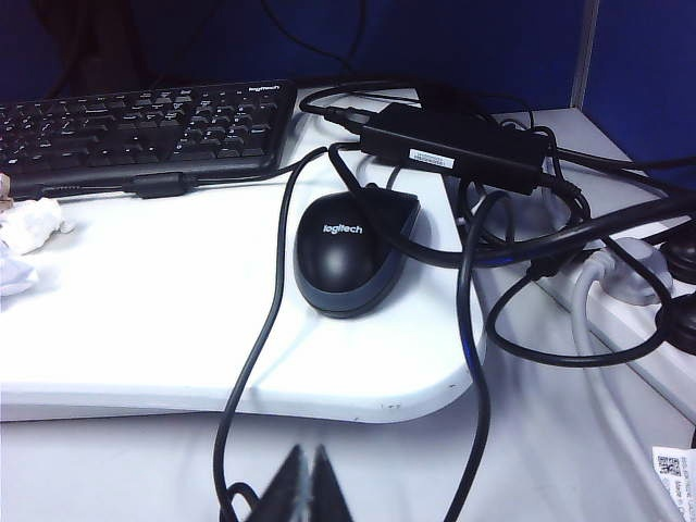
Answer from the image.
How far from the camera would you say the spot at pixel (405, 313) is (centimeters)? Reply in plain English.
The depth of the spot at pixel (405, 313) is 24.0 cm.
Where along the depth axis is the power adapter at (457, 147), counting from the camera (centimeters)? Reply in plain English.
The camera is separated from the power adapter at (457, 147) by 35.0 cm.
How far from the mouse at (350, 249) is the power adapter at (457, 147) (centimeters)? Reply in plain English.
Measured in 3D, the distance from the power adapter at (457, 147) to the mouse at (350, 249) is 15.7 cm.
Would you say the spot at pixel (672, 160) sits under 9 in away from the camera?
no
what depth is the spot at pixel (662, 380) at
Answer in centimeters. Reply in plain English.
From where the picture was taken, the spot at pixel (662, 380) is about 24.8 cm away.
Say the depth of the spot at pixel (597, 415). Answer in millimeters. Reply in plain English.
The spot at pixel (597, 415) lies at roughly 254 mm from the camera.
